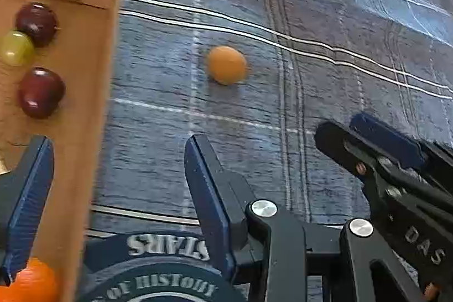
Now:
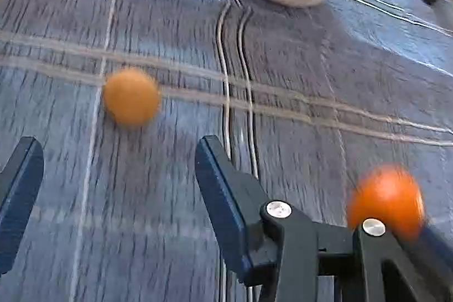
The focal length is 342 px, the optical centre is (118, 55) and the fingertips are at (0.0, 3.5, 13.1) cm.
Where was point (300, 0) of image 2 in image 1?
out of view
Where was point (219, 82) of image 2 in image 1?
[270, 33]
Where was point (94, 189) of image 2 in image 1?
[200, 92]
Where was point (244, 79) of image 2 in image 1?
[286, 33]
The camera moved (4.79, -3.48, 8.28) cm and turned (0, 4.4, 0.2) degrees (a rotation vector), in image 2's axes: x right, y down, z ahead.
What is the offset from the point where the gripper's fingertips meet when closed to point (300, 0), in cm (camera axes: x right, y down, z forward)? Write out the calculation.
Match in image 1: out of view, so can't triangulate
Depth ≈ 21.5 cm
Right of the camera ≈ 12.9 cm
Down from the camera ≈ -3.8 cm
From the fingertips = (right, down, depth) - fingertips = (12.9, -3.8, 21.5) - (0.0, 3.5, 13.1) = (12.9, -7.3, 8.4) cm
Would closing now pinch that exact spot? no
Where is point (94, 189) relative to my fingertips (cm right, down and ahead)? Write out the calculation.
Match in image 1: (200, 92)
Lens distortion: small
Without the rotation = (200, 92) rotated by (0, -4.4, -0.2) degrees = (173, 91)
Shift in y = 91 - 189 = -98 px
Pixels from centre = 91 - 55 = 36 px
Depth = (focal length · move down - pixels from centre · move ahead) / shift = (342 · (-3.48) - 36 · 8.28) / (-98) = (-1190.16 - 298.08) / (-98) = -1488.24 / (-98) = 15.2 cm
Right of the camera ≈ -1.1 cm
Down from the camera ≈ 6.4 cm
From the fingertips = (right, down, depth) - fingertips = (-1.1, 6.4, 15.2) - (0.0, 3.5, 13.1) = (-1.1, 2.9, 2.1) cm
Would closing now pinch that exact spot? no
